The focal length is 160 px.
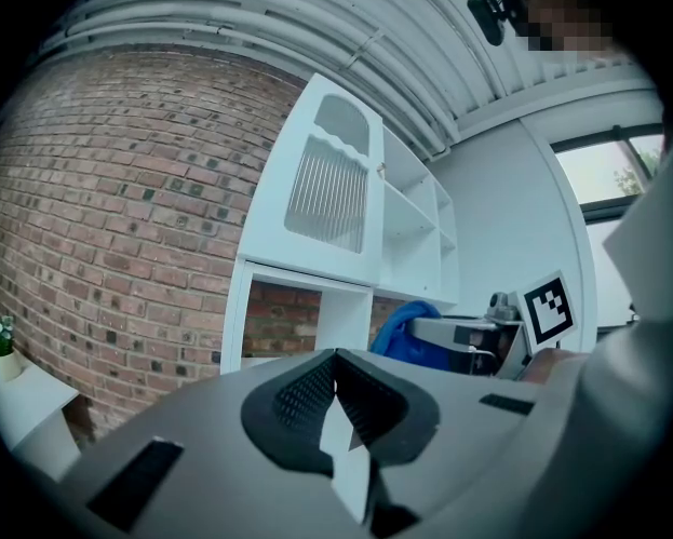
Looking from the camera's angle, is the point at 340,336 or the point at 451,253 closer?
the point at 340,336

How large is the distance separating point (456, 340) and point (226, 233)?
622 millimetres

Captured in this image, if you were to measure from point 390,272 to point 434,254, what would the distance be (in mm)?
235

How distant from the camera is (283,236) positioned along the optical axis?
0.260 metres

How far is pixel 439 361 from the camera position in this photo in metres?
0.163

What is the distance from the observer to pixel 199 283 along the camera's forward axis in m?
0.415

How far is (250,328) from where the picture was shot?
49.3cm

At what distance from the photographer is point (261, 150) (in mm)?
549

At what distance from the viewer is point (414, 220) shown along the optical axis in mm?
642

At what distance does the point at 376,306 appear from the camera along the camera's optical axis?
0.831m

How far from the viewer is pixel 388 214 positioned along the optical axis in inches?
24.51

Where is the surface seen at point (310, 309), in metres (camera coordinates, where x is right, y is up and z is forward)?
(-0.101, -0.157, 0.623)

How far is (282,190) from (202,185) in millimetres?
424

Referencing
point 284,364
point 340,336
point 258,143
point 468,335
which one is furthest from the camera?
point 258,143

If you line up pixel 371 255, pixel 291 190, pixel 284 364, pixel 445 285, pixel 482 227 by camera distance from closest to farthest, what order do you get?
pixel 284 364 < pixel 291 190 < pixel 371 255 < pixel 445 285 < pixel 482 227

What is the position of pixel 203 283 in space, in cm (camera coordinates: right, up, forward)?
(-41.1, -4.3, 42.2)

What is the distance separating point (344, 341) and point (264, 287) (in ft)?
1.056

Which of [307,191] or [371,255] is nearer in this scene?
[307,191]

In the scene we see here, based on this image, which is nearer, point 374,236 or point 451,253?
point 374,236

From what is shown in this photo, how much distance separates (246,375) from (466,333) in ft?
0.627

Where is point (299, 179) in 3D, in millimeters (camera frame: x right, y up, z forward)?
(-71, 175, 290)

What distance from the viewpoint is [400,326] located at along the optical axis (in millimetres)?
192

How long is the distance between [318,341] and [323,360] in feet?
1.552
